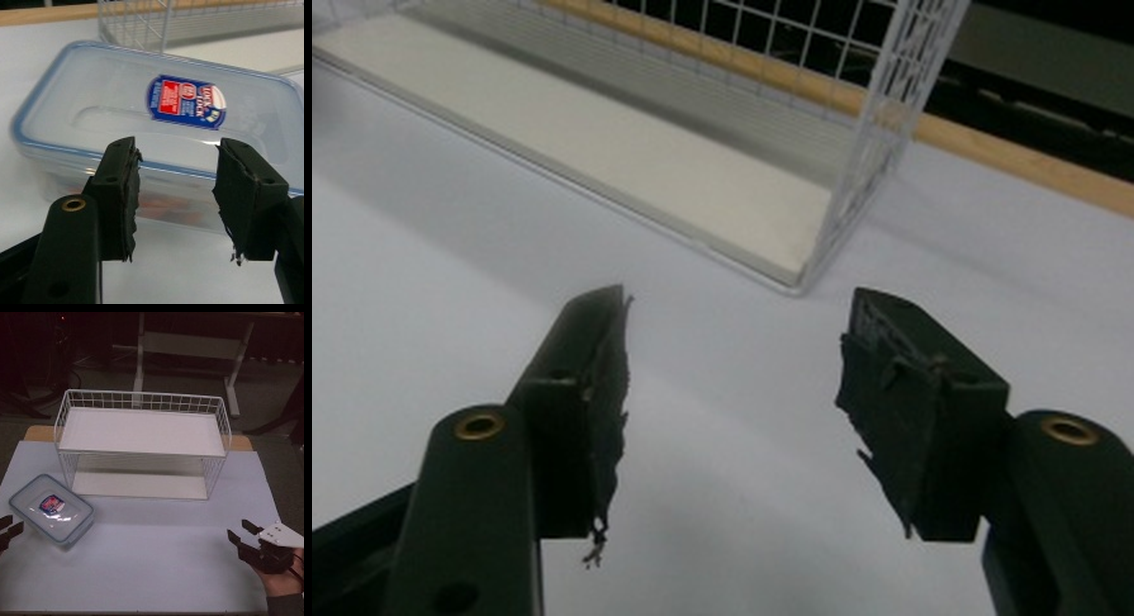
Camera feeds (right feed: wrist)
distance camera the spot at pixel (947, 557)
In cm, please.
The camera is 20.7 cm from the spot at pixel (947, 557).
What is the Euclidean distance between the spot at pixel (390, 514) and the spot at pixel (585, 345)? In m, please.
Looks like 0.033 m.
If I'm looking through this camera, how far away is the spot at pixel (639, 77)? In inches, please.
I'd estimate 15.9 in.
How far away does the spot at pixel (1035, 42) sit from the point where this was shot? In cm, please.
It's roughly 147.1 cm from the lens.
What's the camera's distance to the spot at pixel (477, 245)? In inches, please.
That's 11.0 in.
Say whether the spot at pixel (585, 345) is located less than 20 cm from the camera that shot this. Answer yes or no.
Yes
